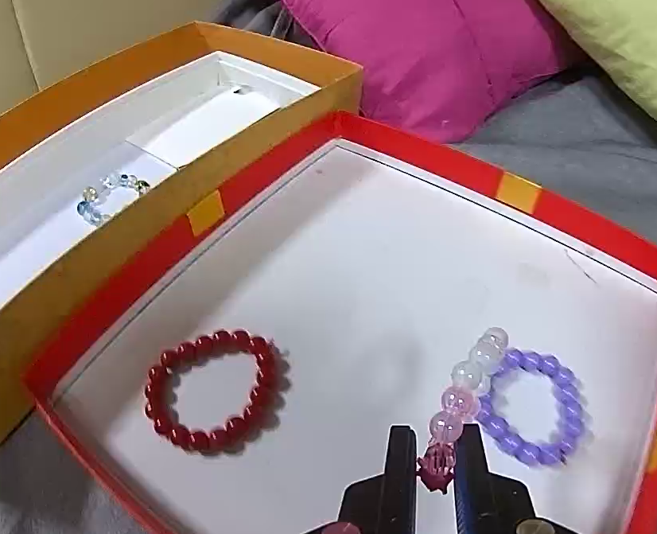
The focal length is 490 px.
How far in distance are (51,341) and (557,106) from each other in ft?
1.442

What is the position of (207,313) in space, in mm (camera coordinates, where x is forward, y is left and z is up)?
(242, 62, -22)

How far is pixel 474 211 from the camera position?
0.968 feet

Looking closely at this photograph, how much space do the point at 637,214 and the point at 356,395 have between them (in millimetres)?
264

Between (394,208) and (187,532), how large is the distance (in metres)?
0.213

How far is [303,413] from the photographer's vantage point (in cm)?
20.2

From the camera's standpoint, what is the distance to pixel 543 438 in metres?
0.185

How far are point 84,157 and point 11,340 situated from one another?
7.10 inches

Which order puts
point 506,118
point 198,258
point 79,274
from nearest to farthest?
point 79,274, point 198,258, point 506,118

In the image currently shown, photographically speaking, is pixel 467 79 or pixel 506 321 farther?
pixel 467 79

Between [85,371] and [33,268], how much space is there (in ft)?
0.293

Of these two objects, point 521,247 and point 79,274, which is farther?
point 521,247

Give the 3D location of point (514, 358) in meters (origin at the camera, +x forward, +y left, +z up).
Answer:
(0.211, -0.085, -0.042)

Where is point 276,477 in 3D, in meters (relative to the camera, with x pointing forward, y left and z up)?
(0.183, 0.023, -0.083)

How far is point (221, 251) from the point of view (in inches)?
10.65

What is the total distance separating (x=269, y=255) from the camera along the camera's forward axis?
10.57 inches

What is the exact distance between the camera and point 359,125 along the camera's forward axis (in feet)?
1.066

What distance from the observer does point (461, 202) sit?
0.301 meters

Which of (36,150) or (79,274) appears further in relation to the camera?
(36,150)

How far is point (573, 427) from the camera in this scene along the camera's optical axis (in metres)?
0.183

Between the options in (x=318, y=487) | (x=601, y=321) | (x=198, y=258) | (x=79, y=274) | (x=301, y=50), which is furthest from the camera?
(x=301, y=50)

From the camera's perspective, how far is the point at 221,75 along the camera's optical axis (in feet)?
1.282

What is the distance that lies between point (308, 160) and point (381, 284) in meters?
0.117
